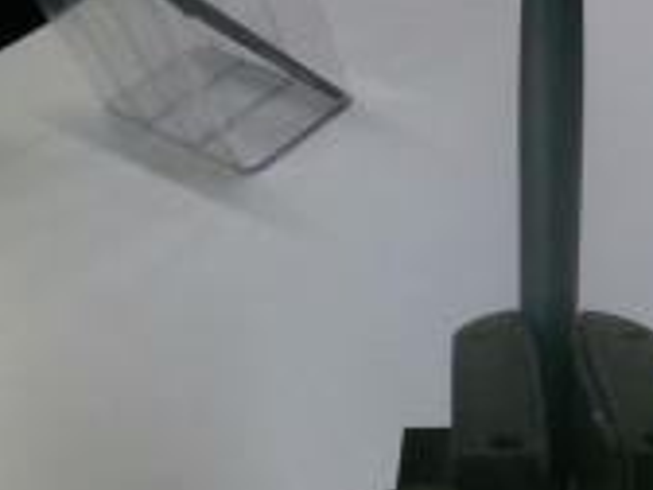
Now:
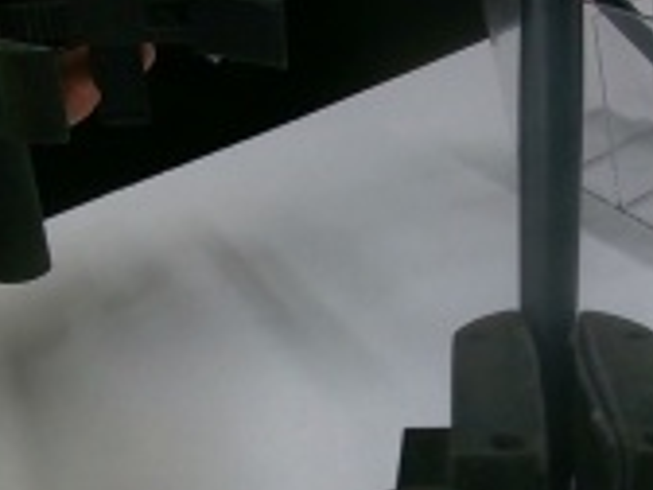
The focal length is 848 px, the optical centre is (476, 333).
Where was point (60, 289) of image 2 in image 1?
out of view
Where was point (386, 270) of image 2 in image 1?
out of view
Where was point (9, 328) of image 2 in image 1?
out of view
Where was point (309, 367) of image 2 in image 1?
out of view
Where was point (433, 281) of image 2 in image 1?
[15, 252]
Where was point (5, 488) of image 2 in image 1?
out of view
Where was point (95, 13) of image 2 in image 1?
out of view
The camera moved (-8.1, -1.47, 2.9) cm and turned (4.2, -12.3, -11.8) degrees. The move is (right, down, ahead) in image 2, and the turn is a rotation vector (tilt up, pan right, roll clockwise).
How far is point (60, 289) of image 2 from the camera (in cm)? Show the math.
Same point in image 1: out of view, so can't triangulate
Depth: about 39.8 cm
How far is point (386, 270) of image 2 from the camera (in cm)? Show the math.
Same point in image 1: out of view, so can't triangulate
Depth: about 34.5 cm
